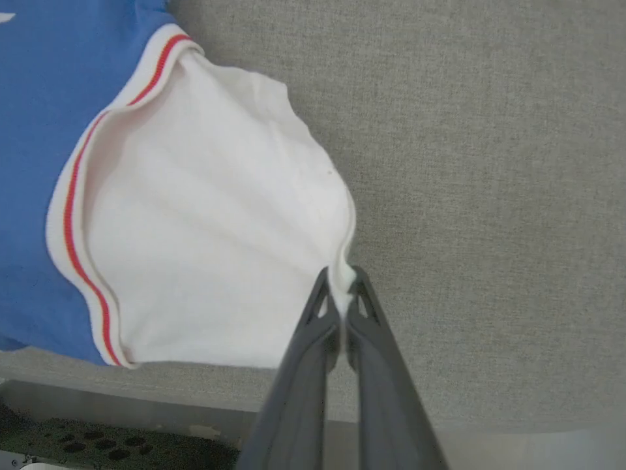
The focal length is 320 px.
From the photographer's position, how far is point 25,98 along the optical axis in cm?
15.8

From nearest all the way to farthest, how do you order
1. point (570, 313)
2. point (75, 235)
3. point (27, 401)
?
point (75, 235), point (570, 313), point (27, 401)

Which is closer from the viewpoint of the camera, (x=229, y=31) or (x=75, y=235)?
(x=75, y=235)

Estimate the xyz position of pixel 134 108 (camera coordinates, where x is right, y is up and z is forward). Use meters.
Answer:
(-0.077, 0.055, 0.145)

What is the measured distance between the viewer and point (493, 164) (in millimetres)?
164

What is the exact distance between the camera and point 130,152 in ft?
0.482

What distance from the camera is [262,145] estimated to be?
0.440ft

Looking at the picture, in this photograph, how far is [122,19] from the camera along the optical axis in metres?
0.155

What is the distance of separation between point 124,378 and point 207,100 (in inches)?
5.89

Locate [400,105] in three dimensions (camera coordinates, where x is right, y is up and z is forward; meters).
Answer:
(0.047, 0.069, 0.168)

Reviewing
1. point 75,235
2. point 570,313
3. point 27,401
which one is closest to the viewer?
point 75,235

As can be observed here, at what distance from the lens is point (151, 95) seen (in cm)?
14.6

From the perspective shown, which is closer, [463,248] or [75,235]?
[75,235]

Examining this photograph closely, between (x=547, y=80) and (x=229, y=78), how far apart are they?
172 mm

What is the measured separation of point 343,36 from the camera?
0.563 ft

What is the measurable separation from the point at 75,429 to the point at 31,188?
13.1cm

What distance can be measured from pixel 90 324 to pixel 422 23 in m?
0.222

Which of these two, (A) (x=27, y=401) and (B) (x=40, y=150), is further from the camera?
(A) (x=27, y=401)

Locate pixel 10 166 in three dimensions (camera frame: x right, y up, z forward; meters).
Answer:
(-0.137, 0.031, 0.153)

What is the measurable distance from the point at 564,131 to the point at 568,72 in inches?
1.44

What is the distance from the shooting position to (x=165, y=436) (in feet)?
0.590

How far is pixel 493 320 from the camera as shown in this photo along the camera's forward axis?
6.44 inches

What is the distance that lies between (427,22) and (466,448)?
24.1 cm
